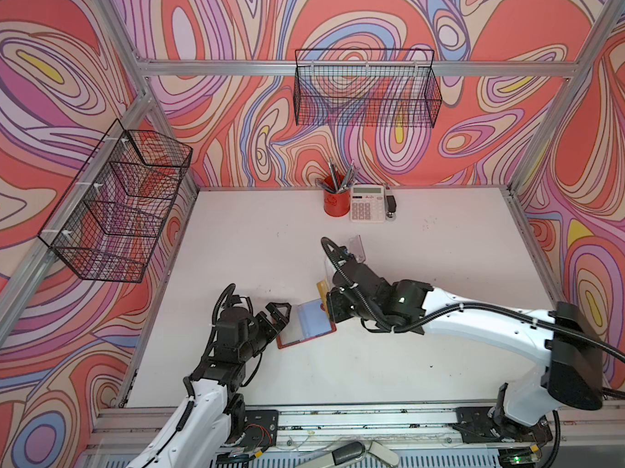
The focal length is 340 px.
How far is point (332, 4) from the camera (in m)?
0.84
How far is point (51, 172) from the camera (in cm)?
65.9
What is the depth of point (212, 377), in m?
0.61
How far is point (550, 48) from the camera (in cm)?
91.4
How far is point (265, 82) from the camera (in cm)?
98.4
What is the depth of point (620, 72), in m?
0.82
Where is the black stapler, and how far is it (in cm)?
(391, 204), 112.9 cm
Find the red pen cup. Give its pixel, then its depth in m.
(335, 204), 1.110 m
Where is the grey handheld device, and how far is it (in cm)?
(375, 449), 69.9 cm
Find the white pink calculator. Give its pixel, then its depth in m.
(367, 202), 1.176 m
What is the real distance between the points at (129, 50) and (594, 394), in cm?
117.8
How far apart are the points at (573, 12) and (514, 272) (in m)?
0.71
